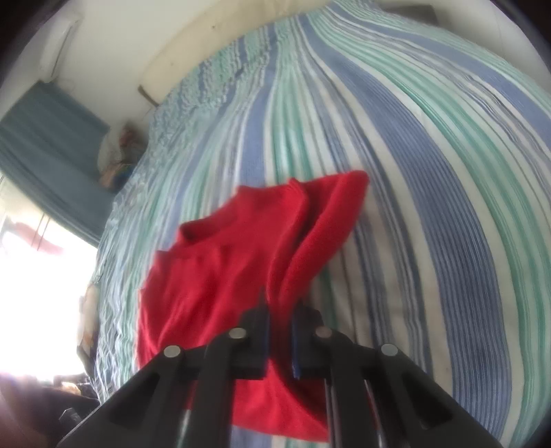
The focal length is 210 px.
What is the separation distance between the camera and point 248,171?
0.959 ft

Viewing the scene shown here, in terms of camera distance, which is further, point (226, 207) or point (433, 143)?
point (226, 207)

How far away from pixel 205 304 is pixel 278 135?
0.792 ft

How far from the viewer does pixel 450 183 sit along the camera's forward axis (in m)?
0.13

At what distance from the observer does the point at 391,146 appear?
174 mm

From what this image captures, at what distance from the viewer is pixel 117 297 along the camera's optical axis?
43.7cm

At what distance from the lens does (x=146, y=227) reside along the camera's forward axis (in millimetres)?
476

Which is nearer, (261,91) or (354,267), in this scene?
(354,267)

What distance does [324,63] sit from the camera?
353mm

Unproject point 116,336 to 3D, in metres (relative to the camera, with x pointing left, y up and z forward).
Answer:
(0.385, -0.240, 0.363)

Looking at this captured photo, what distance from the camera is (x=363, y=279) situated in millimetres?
149

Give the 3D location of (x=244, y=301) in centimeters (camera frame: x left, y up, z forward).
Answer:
(2.7, -5.5, 17.6)

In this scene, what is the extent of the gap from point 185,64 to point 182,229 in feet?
4.81

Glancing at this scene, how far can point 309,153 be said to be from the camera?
0.23 m

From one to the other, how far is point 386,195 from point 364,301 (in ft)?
0.29

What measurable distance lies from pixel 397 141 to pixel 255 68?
85.8 cm

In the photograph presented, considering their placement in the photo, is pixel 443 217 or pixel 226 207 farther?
pixel 226 207

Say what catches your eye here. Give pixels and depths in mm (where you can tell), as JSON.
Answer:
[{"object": "bright window", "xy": [34, 293]}, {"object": "red garment", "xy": [224, 269], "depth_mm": 221}]
